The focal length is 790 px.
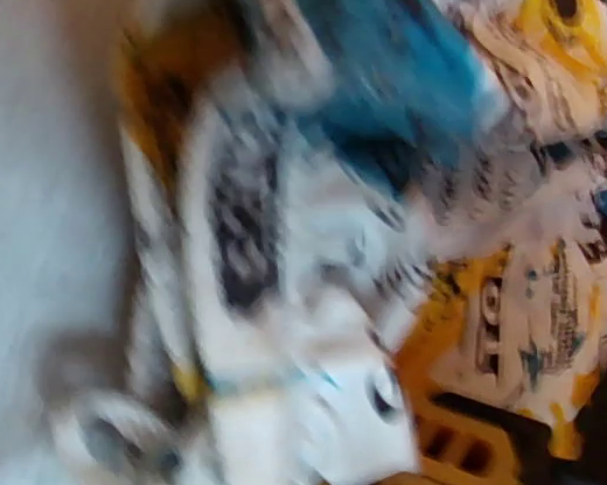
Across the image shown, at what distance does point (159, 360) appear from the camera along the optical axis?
0.176 meters

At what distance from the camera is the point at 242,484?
15.9cm

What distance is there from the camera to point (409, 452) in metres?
0.191

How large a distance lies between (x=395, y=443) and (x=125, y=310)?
73 mm

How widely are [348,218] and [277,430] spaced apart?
0.153ft

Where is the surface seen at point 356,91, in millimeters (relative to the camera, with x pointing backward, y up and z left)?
(-151, 29, -11)

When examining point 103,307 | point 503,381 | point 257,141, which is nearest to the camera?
point 257,141

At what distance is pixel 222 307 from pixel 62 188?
46 millimetres

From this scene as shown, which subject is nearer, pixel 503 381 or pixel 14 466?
pixel 14 466

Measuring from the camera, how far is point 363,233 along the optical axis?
0.562 ft

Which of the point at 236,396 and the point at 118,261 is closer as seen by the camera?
the point at 236,396

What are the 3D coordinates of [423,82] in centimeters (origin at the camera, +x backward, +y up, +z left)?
(-15.2, 3.1, -2.4)

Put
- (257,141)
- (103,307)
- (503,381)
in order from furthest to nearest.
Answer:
(503,381), (103,307), (257,141)

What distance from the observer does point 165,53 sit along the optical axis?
0.507ft

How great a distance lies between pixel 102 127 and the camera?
0.167 meters

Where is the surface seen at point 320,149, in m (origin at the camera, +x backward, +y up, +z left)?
(-0.158, 0.018, -0.004)

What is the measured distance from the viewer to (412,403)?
211 millimetres

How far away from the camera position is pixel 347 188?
0.164 metres

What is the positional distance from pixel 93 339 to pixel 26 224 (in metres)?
0.033

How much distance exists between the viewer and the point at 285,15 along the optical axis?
141 millimetres

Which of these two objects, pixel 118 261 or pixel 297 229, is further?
pixel 118 261

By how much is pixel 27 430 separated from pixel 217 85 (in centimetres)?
8.9

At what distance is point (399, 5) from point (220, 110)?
42 millimetres
